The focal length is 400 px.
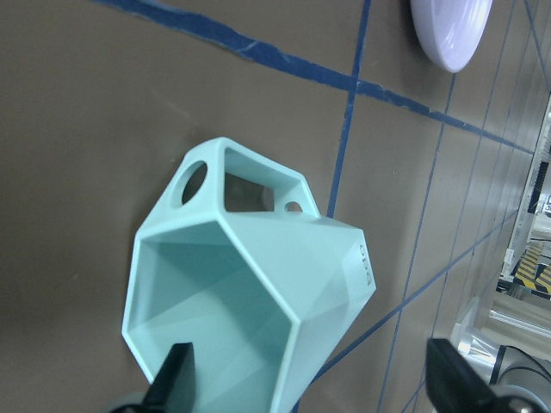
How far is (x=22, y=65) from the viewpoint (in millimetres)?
114

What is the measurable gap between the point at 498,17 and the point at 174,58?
0.586 metres

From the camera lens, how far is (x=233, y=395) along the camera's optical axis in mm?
154

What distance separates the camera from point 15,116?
0.380 ft

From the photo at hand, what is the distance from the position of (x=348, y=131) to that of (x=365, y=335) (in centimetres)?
24.0

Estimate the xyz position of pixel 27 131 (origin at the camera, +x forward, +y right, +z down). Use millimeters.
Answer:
(119, -75, -23)

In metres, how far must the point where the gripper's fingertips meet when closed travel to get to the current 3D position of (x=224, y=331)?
0.045

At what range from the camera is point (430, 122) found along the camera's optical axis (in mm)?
429

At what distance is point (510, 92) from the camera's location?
31.48 inches

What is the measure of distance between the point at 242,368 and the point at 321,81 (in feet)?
0.547

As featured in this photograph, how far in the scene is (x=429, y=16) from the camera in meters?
0.290

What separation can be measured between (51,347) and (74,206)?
0.051 metres

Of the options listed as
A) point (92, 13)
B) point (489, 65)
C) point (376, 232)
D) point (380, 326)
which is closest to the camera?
point (92, 13)

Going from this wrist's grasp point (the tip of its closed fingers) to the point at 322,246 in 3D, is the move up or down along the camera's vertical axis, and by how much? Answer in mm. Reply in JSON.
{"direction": "up", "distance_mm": 41}

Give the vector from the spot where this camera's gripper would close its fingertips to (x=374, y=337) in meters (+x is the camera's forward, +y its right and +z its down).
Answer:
(0.292, 0.098, 0.089)

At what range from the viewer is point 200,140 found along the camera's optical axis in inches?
6.86

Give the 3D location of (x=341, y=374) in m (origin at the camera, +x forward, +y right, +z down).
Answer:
(0.391, 0.062, 0.163)

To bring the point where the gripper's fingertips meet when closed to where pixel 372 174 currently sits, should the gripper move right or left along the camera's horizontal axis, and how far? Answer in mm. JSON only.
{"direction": "right", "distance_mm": 67}

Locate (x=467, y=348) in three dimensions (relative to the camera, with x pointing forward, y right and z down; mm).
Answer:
(960, 456, 337)

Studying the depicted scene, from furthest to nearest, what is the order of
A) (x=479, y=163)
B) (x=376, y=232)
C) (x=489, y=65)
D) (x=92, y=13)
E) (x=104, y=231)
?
(x=479, y=163) → (x=489, y=65) → (x=376, y=232) → (x=104, y=231) → (x=92, y=13)

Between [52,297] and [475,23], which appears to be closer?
[52,297]

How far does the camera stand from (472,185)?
0.706 metres

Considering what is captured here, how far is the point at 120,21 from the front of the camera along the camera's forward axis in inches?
5.28

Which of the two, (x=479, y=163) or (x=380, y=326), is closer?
(x=380, y=326)

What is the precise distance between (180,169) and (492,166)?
83.8cm

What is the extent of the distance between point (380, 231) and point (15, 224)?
317mm

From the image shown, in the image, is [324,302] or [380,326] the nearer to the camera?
[324,302]
